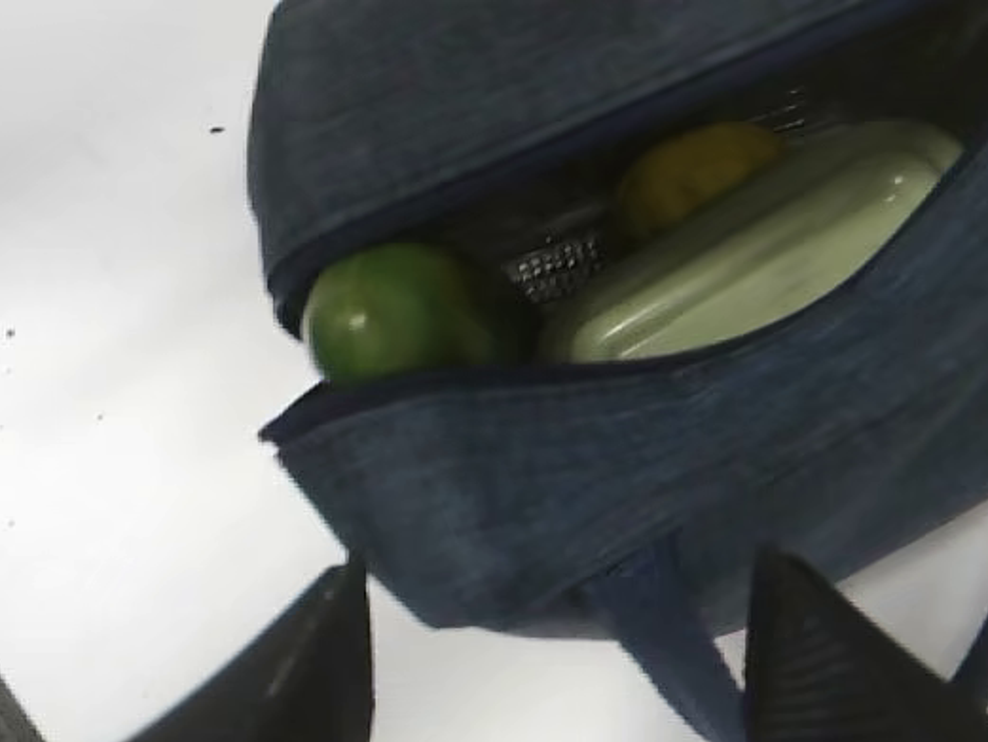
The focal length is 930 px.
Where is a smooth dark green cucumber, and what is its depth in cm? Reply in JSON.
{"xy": [395, 314], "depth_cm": 18.7}
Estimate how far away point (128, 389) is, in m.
0.38
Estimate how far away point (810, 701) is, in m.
0.10
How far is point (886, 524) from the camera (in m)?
0.22
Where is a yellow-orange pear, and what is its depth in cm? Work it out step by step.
Location: (695, 171)
Edges: (619, 214), (760, 127)
Size in the image = sqrt((760 - 619)**2 + (214 - 127)**2) = 166 px
Physical size ~ 5.8 cm
Depth = focal length * physical size / size in the image = 930 * 5.8 / 166 = 32.5 cm
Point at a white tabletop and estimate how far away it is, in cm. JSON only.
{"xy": [109, 380], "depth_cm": 38.0}
